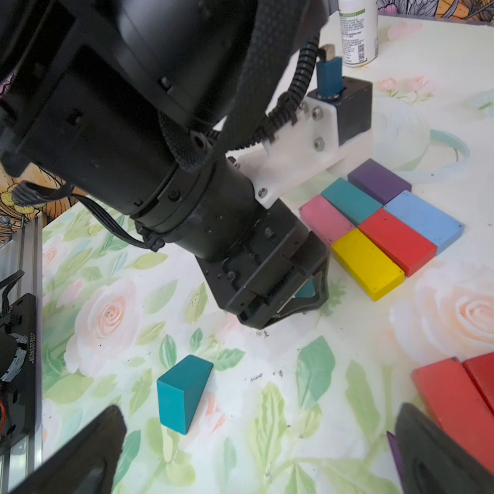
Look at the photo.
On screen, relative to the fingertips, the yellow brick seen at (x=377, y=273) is higher.
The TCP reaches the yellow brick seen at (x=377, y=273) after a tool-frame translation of 9.8 centimetres right, 2.7 centimetres down and 14.0 centimetres forward.
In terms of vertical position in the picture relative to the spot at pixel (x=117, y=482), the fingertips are further up.
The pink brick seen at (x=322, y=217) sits 21.5 centimetres from the gripper's fingertips.
